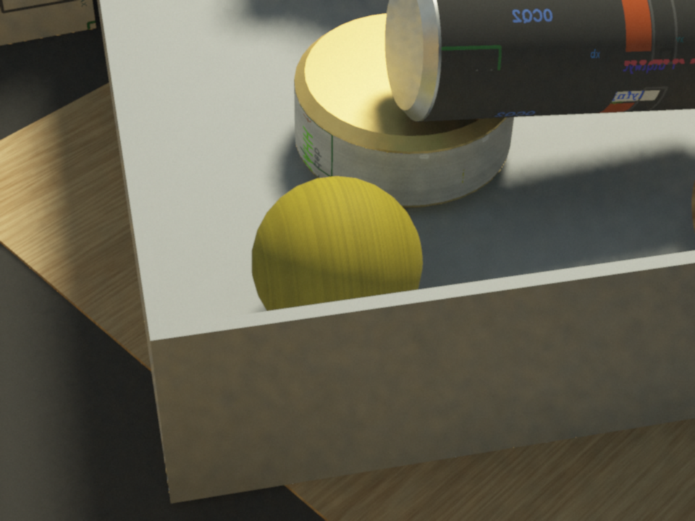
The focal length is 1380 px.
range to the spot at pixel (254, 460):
420 millimetres
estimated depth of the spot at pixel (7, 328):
479 millimetres
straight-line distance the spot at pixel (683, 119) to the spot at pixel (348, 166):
148 millimetres
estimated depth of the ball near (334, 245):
431 millimetres
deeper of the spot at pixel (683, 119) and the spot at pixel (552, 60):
the spot at pixel (683, 119)
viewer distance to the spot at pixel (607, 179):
534 millimetres
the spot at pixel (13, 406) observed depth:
454 millimetres
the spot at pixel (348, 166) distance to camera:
508 millimetres
